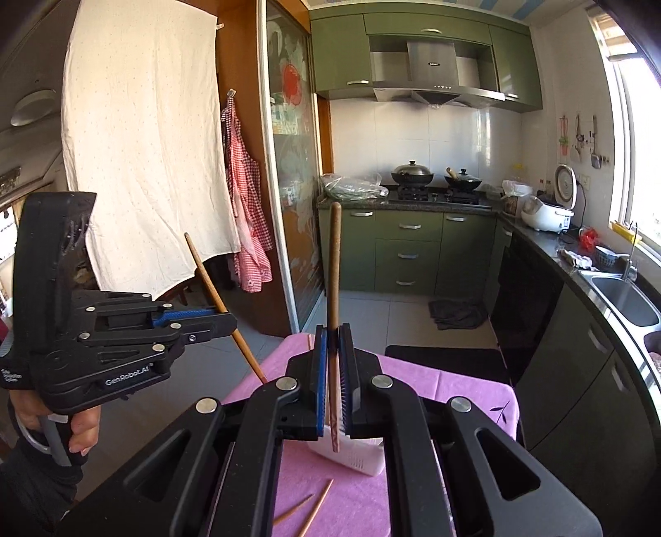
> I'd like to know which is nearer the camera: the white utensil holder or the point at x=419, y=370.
The white utensil holder
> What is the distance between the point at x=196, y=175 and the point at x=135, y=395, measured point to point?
About 1450 mm
